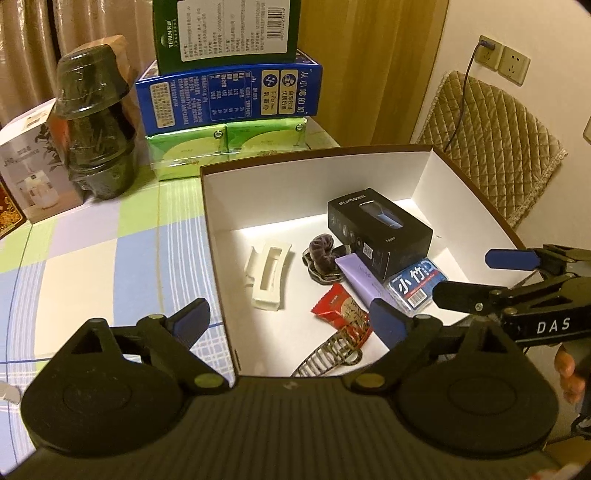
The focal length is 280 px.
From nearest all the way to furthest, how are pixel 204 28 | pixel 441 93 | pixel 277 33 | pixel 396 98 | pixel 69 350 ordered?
1. pixel 69 350
2. pixel 204 28
3. pixel 277 33
4. pixel 441 93
5. pixel 396 98

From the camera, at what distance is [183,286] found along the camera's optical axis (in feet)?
1.050

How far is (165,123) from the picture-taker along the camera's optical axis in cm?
36.3

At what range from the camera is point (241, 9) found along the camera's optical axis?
267 mm

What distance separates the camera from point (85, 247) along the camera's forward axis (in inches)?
13.31

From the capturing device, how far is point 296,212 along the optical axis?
1.265 ft

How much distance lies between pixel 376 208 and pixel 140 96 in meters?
0.368

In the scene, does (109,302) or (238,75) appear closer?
(109,302)

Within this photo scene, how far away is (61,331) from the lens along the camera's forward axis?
0.251 metres

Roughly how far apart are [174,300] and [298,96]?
1.114ft

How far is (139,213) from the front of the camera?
390mm

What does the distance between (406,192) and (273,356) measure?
1.096 ft

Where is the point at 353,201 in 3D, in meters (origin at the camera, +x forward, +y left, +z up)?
(0.364, -0.086, 0.047)

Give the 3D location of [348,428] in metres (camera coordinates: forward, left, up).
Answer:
(0.045, -0.012, -0.039)

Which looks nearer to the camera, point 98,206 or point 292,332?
point 292,332

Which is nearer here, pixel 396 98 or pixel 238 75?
pixel 238 75

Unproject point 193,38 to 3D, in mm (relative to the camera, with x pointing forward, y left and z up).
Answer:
(282, 128, 263)

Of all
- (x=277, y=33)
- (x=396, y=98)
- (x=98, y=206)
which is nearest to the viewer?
(x=277, y=33)

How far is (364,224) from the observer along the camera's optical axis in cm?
32.2

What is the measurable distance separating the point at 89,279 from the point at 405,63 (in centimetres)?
89.5

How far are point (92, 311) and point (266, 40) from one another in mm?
431

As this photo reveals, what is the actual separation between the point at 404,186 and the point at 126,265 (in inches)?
17.19

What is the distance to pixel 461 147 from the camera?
645mm
